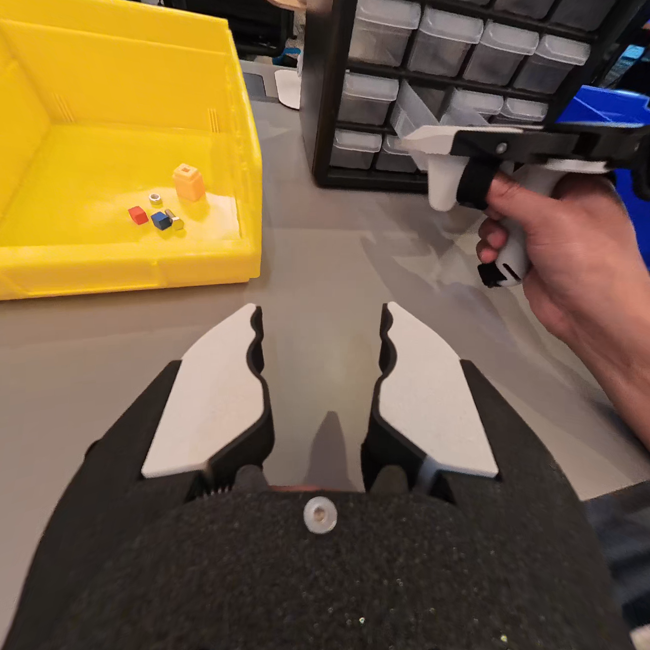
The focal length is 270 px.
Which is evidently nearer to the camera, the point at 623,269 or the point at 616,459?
the point at 623,269

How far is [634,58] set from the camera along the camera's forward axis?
97.43 inches

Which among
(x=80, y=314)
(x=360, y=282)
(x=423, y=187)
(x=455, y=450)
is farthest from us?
(x=423, y=187)

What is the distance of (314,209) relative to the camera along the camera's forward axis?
0.30 m

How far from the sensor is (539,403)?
8.45 inches

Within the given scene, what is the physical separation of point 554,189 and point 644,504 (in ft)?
0.80

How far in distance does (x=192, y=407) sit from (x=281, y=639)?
5.2cm

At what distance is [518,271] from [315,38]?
0.29m

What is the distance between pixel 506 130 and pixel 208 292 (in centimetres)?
23.7

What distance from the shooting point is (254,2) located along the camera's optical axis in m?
1.27

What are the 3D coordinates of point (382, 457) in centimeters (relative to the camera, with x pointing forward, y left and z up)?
(7.4, -1.6, -3.6)

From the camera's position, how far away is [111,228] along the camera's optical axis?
23.7 cm

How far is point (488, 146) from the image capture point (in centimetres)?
18.2

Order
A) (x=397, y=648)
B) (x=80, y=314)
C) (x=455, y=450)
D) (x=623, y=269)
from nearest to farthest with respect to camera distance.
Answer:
1. (x=397, y=648)
2. (x=455, y=450)
3. (x=623, y=269)
4. (x=80, y=314)

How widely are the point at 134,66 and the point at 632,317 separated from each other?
0.49 meters

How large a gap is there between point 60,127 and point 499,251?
477 millimetres

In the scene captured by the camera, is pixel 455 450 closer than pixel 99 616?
No

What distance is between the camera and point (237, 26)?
1.37 metres

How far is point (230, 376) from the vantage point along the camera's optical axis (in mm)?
84

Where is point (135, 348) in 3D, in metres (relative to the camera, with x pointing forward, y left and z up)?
(0.186, 0.129, -0.016)

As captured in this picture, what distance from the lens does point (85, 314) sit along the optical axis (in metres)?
0.19

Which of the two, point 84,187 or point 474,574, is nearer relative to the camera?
point 474,574

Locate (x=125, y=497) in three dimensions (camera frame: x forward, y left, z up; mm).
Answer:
(55, 40, -35)
